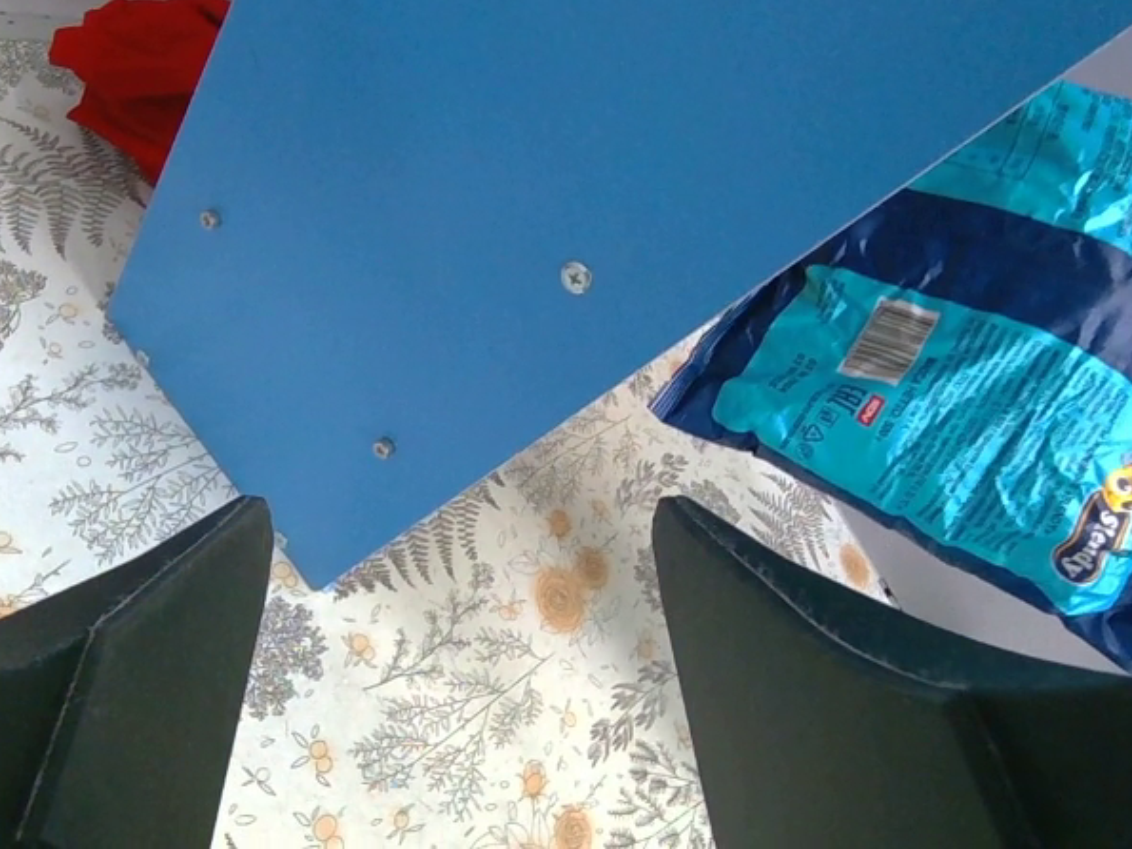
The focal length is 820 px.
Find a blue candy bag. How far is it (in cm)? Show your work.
Pixel: (969, 372)
Edge pixels: (910, 536), (1074, 232)
Size in pixels = √((1074 - 910)² + (536 - 232)²) = 345 px
Actual size ≈ 11.3 cm
Distance = focal length × actual size / size in pixels = 820 × 11.3 / 345 = 26.9 cm
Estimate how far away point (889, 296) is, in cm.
28.5
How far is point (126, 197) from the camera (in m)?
0.51
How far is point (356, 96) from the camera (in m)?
0.29
